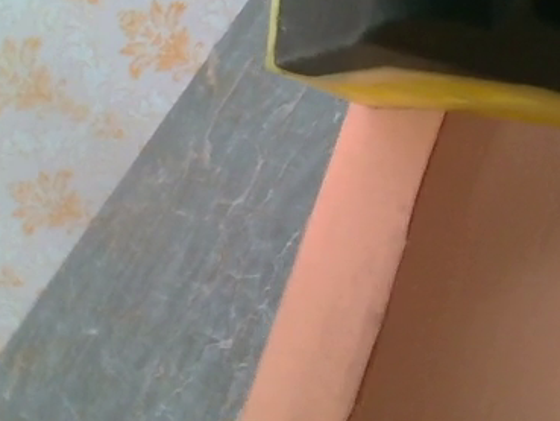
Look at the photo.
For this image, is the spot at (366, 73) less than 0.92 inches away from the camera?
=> Nope.
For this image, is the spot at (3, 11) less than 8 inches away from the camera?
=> Nope.
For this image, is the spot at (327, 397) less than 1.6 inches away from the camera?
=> Nope.
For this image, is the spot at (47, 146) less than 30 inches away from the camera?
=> Yep.
